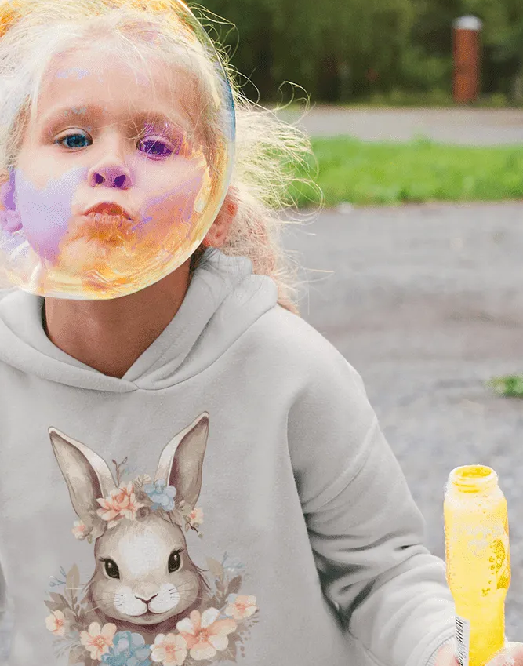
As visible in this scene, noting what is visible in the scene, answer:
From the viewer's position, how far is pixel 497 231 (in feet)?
34.3

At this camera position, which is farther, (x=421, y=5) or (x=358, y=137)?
(x=421, y=5)

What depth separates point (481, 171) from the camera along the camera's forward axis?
13.6 meters

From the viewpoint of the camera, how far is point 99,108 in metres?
1.54

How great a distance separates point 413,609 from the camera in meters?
1.63

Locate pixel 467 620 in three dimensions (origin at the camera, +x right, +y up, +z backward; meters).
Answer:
(0.19, -0.26, -1.38)

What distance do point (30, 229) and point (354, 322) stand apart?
5673 mm

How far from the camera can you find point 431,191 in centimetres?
1242

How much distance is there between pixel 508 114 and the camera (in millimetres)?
26095

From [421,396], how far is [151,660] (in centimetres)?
417

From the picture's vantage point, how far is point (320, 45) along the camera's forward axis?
99.6 ft

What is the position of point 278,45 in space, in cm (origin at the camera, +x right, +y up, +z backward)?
(33, 560, -3027)

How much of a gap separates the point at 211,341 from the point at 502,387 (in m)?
4.30

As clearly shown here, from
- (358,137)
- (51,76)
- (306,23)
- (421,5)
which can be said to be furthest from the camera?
(421,5)

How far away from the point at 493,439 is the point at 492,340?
5.76 feet

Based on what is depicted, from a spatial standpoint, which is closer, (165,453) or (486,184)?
(165,453)

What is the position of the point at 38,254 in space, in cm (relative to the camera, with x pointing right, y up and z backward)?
(-23, 8, -156)

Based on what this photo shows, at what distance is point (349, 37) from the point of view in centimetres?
3059

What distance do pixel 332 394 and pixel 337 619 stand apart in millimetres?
278

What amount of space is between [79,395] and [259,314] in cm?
22

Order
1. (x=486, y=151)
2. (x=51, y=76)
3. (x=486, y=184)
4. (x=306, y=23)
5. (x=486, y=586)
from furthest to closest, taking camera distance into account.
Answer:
(x=306, y=23) > (x=486, y=151) > (x=486, y=184) > (x=51, y=76) > (x=486, y=586)

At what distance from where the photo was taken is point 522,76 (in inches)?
1250

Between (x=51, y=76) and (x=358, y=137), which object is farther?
(x=358, y=137)
